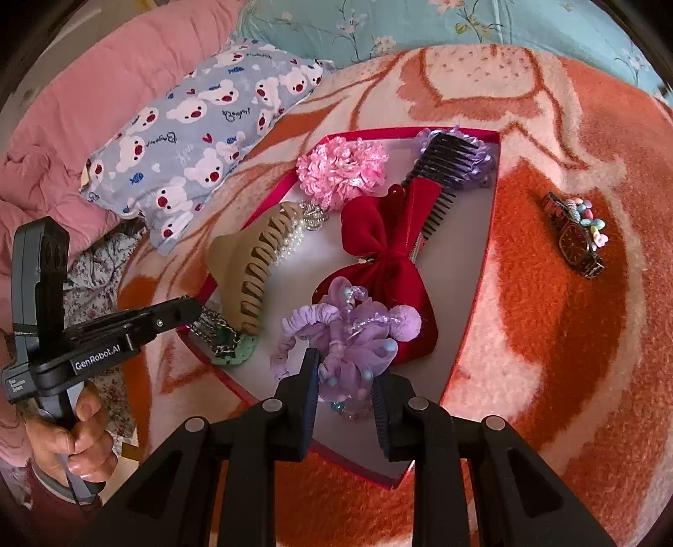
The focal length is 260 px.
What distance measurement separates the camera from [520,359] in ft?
0.40

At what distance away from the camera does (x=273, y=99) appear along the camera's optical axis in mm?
413

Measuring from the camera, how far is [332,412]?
133mm

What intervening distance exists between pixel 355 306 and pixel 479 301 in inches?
3.29

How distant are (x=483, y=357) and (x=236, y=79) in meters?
0.57

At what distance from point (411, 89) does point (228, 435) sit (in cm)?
46.0

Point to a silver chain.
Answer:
(212, 328)

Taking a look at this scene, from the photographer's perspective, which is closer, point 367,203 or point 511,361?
point 511,361

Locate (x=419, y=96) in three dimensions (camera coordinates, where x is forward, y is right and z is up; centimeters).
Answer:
(29.7, 11.7, 28.9)

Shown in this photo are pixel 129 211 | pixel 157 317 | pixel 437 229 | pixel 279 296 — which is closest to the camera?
pixel 157 317

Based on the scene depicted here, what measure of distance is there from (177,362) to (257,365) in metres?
0.09

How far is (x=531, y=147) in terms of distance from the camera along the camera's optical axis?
0.19m

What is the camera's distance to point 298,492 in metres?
0.12

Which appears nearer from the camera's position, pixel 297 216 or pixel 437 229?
pixel 437 229

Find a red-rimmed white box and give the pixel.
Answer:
(475, 290)

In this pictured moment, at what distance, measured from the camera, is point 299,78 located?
0.42 m

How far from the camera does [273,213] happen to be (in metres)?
0.21

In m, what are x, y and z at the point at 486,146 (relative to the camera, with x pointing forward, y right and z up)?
(0.170, 0.122, 0.121)

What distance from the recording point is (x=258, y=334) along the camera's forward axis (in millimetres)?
175

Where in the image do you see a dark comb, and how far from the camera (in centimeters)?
(442, 168), 18.1 centimeters

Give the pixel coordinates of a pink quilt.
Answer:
(84, 97)

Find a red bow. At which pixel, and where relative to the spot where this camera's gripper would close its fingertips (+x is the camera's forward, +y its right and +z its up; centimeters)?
(387,261), offset (2.7, 2.7, 5.3)

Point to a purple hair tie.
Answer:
(348, 341)
